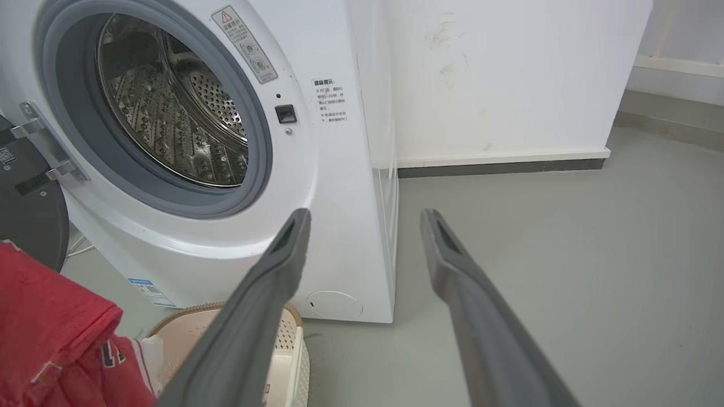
The dark skirting at (x=498, y=166) lies at roughly 0.967 meters from the camera.
The spot at (x=322, y=212) and the dark skirting at (x=498, y=166) sit about 0.789 meters from each other.
Given the spot at (x=537, y=53) and the red clothes at (x=51, y=316), the farther one from the lens is the spot at (x=537, y=53).
The depth of the spot at (x=253, y=248) is 0.497 meters.
The spot at (x=322, y=212) is at a depth of 0.406 meters.
The z-distance from the camera to the spot at (x=637, y=303) is 0.553 meters.
The spot at (x=253, y=296) lies at roughly 0.071 meters from the camera.
The estimated depth of the spot at (x=65, y=68) from the camera is 0.364 meters.
